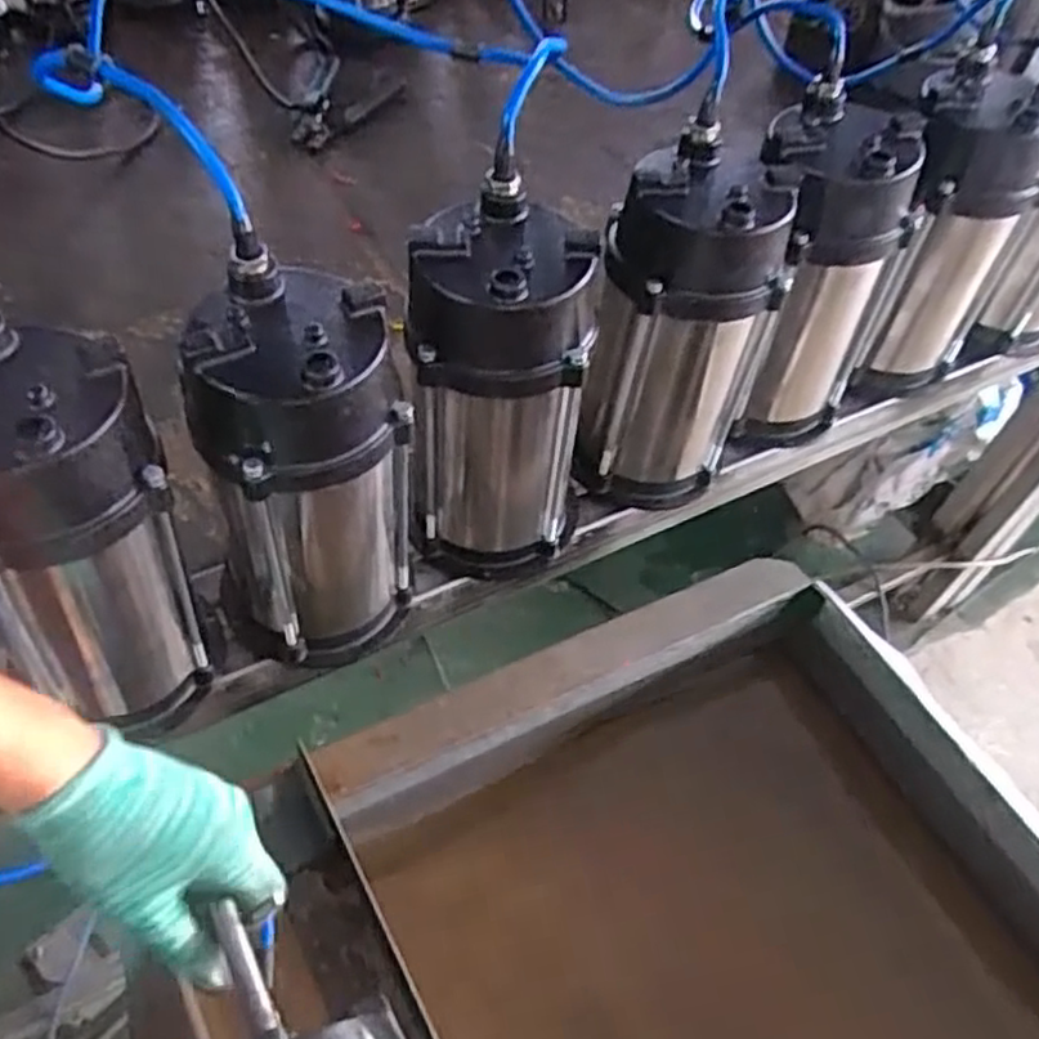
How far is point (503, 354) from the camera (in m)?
0.597
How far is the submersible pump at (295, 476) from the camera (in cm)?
60.2
